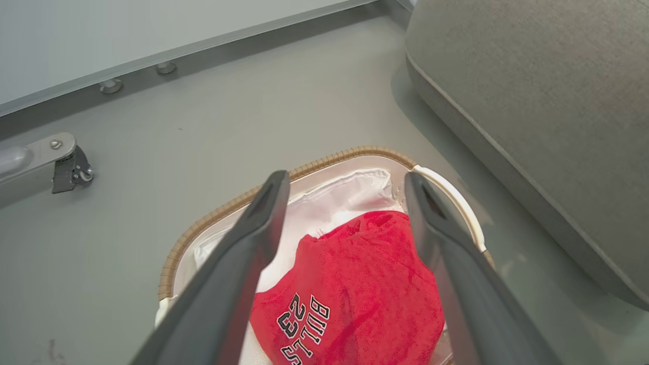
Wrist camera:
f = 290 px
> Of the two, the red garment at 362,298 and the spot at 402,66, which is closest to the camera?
the red garment at 362,298
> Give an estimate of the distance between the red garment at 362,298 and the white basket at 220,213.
approx. 16.5 centimetres
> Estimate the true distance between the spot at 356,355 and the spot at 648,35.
approx. 39.9 centimetres
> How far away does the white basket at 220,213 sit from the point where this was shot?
approx. 30.3 centimetres
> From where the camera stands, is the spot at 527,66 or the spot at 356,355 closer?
the spot at 356,355
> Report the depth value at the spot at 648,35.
approx. 22.2 centimetres
